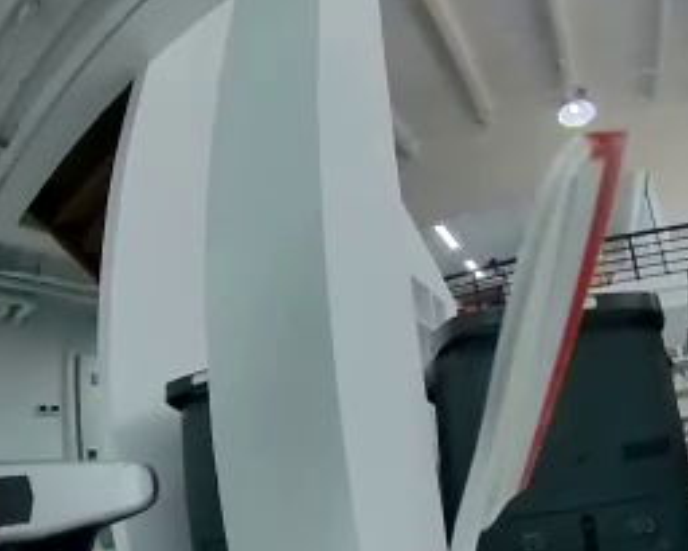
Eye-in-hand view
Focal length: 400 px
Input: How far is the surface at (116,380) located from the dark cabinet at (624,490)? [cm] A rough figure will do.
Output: The surface at (116,380) and the dark cabinet at (624,490) are 132 centimeters apart.
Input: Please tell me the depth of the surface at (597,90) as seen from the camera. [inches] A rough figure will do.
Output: Along the camera's viewing axis, the surface at (597,90) is 203 inches out.
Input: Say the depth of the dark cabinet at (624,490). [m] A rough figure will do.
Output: The depth of the dark cabinet at (624,490) is 0.56 meters.
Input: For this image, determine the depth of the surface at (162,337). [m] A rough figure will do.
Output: Relative to the camera, the surface at (162,337) sits at a depth of 1.30 meters.
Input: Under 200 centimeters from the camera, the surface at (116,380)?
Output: Yes.
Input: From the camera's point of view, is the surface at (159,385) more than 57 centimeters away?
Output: Yes.
